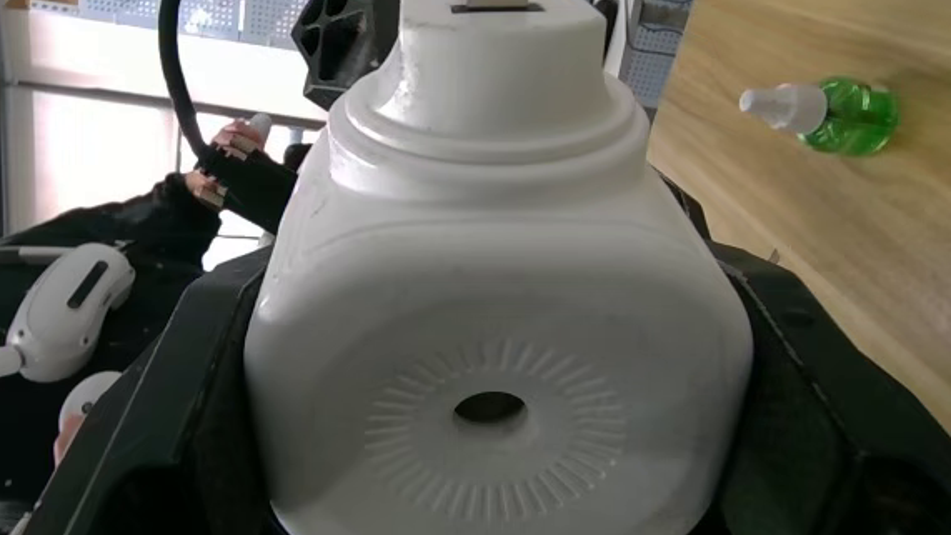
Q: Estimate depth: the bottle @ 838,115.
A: 38.9cm
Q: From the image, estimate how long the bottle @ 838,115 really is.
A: 8.4cm
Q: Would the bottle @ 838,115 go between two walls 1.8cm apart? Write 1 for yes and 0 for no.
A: 0
